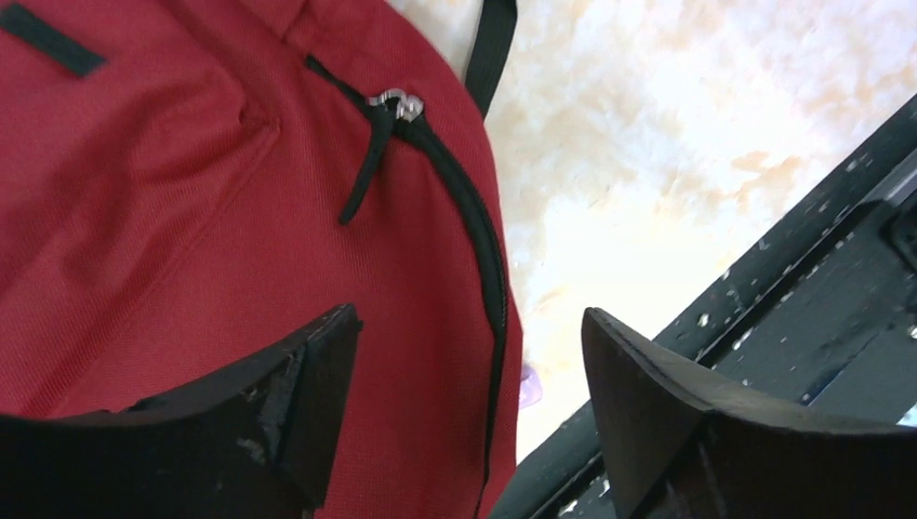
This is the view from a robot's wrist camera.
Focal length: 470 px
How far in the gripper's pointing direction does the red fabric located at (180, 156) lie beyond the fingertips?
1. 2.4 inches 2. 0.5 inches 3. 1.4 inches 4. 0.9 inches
1
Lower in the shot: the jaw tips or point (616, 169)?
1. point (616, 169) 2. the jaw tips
2
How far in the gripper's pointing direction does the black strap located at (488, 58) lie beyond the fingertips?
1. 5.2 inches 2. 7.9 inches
2
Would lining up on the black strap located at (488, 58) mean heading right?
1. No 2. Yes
2
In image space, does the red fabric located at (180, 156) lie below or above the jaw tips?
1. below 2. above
2
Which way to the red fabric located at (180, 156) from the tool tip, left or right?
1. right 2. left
2
